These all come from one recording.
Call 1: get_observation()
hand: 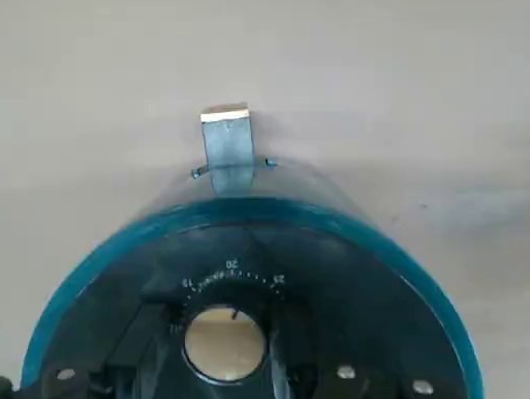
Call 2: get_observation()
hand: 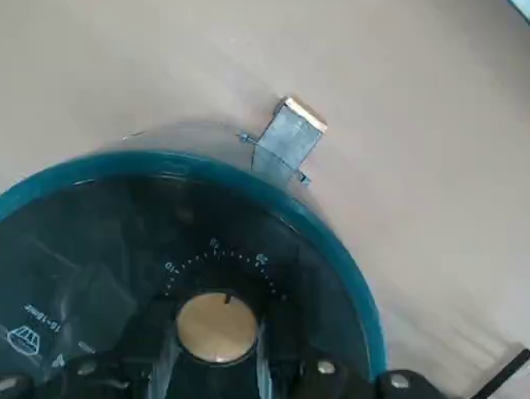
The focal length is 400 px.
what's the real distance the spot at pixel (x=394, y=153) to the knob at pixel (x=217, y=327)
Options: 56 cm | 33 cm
33 cm
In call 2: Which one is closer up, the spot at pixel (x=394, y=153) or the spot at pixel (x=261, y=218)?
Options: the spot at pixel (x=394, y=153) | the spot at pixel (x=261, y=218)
the spot at pixel (x=261, y=218)
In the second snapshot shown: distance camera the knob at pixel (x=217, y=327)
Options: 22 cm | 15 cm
15 cm
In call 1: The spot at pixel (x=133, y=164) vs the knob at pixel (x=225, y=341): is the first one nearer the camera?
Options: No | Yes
No
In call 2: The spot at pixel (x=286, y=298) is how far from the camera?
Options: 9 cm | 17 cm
17 cm
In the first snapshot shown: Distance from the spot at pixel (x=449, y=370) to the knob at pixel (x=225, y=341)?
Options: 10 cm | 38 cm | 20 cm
10 cm
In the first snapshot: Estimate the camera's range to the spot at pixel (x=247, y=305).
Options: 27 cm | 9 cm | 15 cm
15 cm
